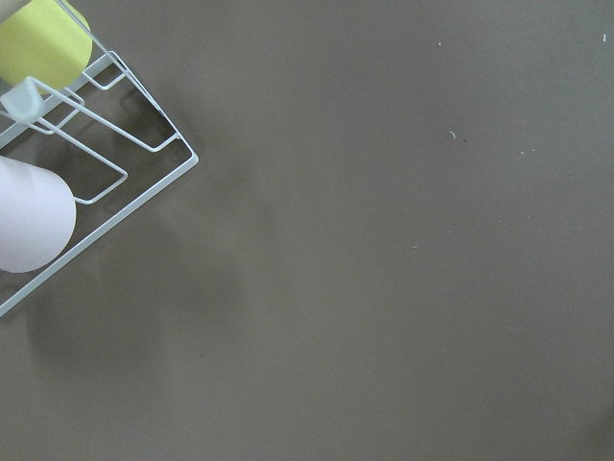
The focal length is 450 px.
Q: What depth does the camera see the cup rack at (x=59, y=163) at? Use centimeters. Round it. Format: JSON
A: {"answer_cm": 41}
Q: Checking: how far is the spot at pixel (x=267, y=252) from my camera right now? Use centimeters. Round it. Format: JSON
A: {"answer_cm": 39}
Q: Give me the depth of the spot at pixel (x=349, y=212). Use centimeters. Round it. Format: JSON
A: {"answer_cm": 39}
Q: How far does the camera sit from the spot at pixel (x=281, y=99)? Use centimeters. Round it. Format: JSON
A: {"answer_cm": 41}
